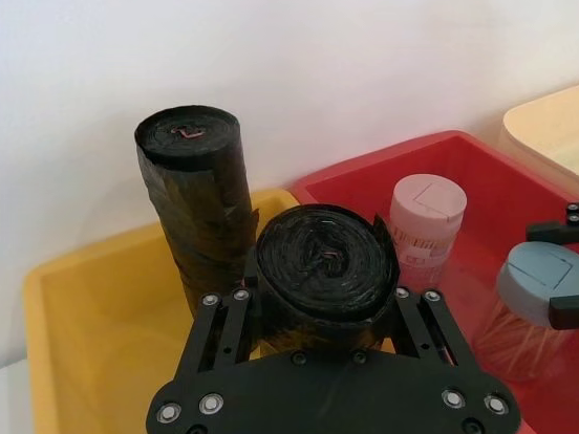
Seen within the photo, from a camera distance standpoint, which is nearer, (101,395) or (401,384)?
(401,384)

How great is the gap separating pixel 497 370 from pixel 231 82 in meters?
0.256

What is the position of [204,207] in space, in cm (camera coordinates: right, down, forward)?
(-3.8, -0.4, 18.7)

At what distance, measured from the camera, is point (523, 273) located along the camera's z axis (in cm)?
22.9

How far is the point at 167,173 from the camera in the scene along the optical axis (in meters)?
0.178

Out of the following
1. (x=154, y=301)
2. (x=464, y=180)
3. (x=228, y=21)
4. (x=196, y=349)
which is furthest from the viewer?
(x=464, y=180)

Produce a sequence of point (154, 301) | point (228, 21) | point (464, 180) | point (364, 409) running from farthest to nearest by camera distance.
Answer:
point (464, 180)
point (154, 301)
point (228, 21)
point (364, 409)

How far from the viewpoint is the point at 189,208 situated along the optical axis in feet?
0.616

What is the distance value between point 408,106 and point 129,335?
28.4 centimetres

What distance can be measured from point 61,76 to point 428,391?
215 millimetres

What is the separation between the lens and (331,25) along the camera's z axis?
26.5 centimetres

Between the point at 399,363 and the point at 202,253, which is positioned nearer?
the point at 399,363

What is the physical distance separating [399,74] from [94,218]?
0.242 m

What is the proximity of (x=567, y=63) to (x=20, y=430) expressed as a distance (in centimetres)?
57.6

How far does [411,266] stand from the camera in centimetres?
30.2

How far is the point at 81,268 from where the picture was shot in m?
0.270

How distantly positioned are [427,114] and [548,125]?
0.587 feet

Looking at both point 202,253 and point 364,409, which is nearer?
point 364,409

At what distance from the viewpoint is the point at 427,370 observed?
11.5 cm

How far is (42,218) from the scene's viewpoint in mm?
249

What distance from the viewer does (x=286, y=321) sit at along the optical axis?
0.454ft

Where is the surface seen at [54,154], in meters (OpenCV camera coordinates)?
(-0.129, -0.034, 0.231)

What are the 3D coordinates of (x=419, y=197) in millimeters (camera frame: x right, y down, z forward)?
(91, -13, 286)
